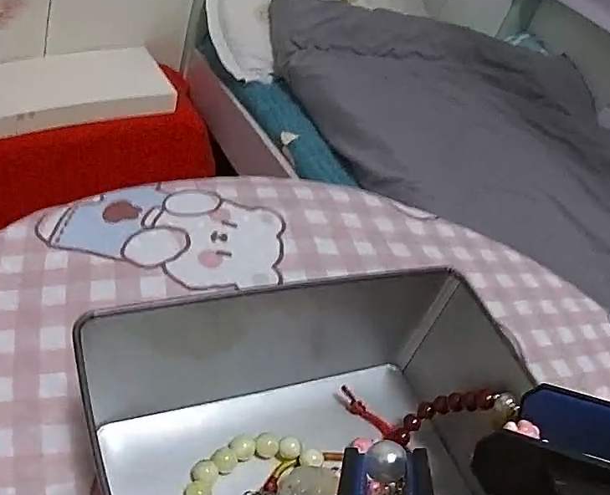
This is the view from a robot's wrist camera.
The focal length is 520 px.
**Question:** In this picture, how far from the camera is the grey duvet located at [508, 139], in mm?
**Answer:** 1014 millimeters

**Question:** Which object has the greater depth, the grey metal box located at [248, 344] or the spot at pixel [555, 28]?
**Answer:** The spot at pixel [555, 28]

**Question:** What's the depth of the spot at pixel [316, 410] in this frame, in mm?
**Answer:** 208 millimeters

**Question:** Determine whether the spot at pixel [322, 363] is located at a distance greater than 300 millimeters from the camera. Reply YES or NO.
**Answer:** NO

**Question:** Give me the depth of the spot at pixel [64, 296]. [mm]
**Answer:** 220 millimeters

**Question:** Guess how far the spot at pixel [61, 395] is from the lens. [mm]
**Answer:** 185 millimeters

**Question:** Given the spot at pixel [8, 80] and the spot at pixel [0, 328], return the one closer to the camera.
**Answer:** The spot at pixel [0, 328]

